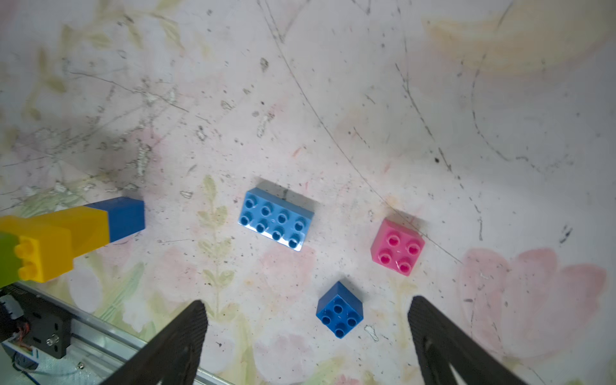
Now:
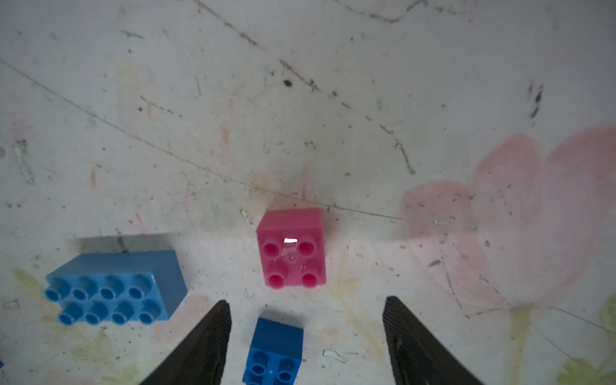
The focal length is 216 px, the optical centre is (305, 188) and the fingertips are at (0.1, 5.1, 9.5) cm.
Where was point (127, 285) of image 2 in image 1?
[292, 219]
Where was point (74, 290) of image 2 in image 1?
[263, 207]
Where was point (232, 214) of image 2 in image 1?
[363, 210]
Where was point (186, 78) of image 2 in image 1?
[384, 131]
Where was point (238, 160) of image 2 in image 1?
[385, 184]
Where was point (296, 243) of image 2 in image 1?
[408, 244]
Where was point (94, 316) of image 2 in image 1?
[262, 227]
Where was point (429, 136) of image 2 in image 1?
[499, 224]
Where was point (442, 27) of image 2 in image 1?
[530, 174]
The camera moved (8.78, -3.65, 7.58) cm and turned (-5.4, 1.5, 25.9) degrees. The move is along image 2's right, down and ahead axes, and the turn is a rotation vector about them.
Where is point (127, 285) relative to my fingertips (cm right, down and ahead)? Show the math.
Same point in image 1: (292, 219)
Lens distortion: small
Without the rotation = (292, 219) rotated by (5.4, -1.5, -25.9) degrees = (297, 203)
Disparity in x = 297 - 127 = 170 px
Pixels from centre = 297 - 305 = -8 px
Depth = (focal length * move right - pixels from centre * move ahead) / disparity = (216 * 8.78 - (-8) * 7.58) / 170 = (1896.48 - (-60.64)) / 170 = 1957.12 / 170 = 11.5 cm
Right of the camera ~ -9.5 cm
Down from the camera ~ 4.8 cm
Offset = (right, down, depth) - fingertips = (-9.5, 4.8, 11.5) - (0.1, 5.1, 9.5) = (-9.6, -0.3, 2.0) cm
Between the fingers? no
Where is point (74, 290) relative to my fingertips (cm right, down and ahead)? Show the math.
Same point in image 1: (263, 207)
Lens distortion: small
Without the rotation = (263, 207) rotated by (5.4, -1.5, -25.9) degrees = (266, 205)
Disparity in x = 266 - 74 = 192 px
Pixels from centre = 266 - 305 = -39 px
Depth = (focal length * move right - pixels from centre * move ahead) / disparity = (216 * 8.78 - (-39) * 7.58) / 192 = (1896.48 - (-295.62)) / 192 = 2192.1 / 192 = 11.4 cm
Right of the camera ~ -12.2 cm
Down from the camera ~ 5.1 cm
Offset = (right, down, depth) - fingertips = (-12.2, 5.1, 11.4) - (0.1, 5.1, 9.5) = (-12.3, 0.0, 1.9) cm
Between the fingers? no
